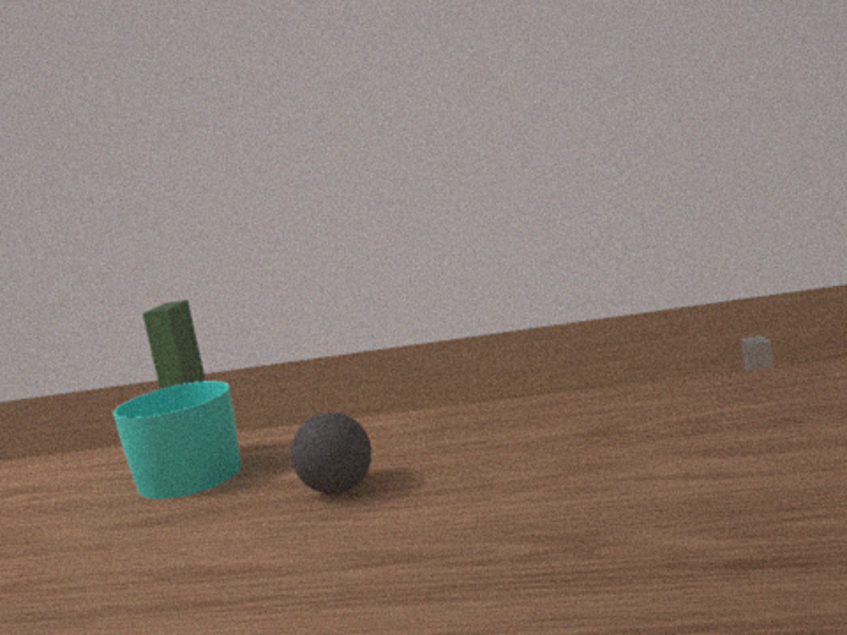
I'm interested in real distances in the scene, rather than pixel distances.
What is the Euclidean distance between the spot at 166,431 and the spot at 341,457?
0.174 metres

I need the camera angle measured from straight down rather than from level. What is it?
79 deg

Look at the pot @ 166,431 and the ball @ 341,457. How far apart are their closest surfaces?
0.092 metres

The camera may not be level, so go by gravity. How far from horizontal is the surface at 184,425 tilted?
89 deg

